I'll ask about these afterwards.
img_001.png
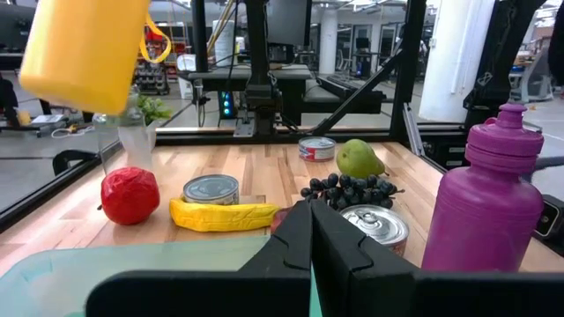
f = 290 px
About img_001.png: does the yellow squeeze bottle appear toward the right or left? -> left
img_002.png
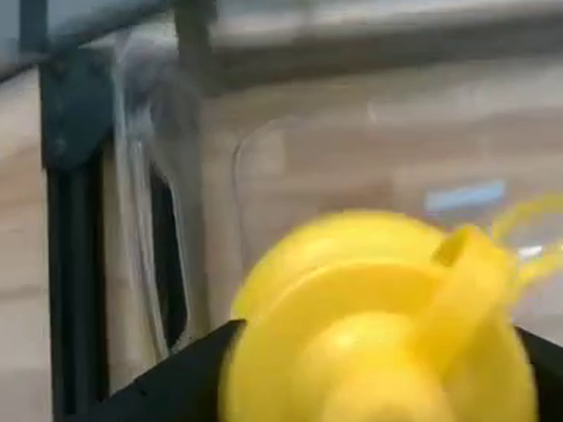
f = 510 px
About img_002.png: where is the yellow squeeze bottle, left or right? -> right
